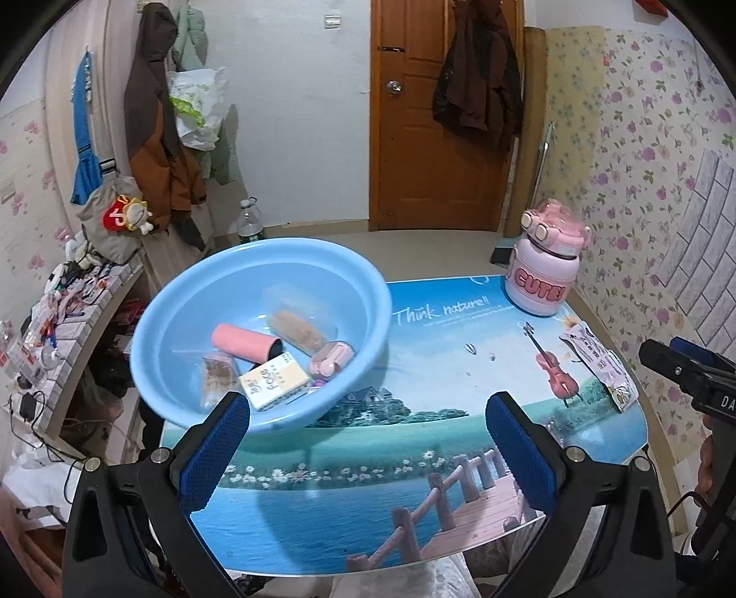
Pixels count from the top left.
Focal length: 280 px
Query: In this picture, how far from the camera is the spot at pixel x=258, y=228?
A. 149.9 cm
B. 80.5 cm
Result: A
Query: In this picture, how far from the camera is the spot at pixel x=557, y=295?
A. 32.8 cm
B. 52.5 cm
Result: A
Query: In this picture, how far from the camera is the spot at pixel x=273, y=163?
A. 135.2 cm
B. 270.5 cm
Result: A
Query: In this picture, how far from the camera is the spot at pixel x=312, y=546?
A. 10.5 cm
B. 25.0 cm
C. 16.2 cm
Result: C
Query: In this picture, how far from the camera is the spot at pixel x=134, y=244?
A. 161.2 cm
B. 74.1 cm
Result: B
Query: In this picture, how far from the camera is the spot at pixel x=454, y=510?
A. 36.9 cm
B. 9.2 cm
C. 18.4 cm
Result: C
